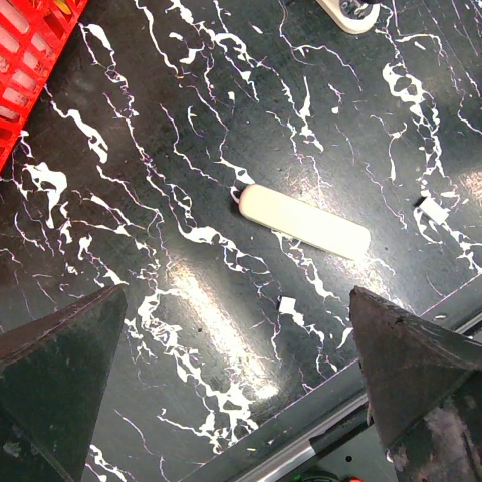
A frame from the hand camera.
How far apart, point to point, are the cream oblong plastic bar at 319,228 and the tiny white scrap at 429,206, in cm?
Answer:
12.1cm.
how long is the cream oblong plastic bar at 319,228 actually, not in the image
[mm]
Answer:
103mm.
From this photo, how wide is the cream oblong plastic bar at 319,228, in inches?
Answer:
1.1in.
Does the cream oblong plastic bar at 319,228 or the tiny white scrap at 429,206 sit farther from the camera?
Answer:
The tiny white scrap.
